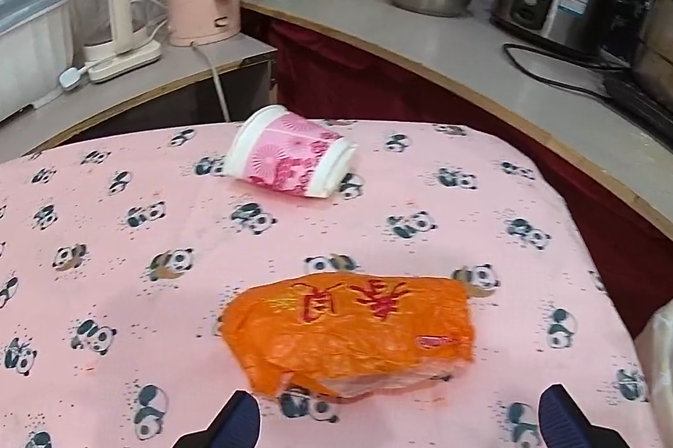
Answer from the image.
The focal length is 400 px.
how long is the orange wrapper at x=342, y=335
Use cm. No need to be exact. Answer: 14 cm
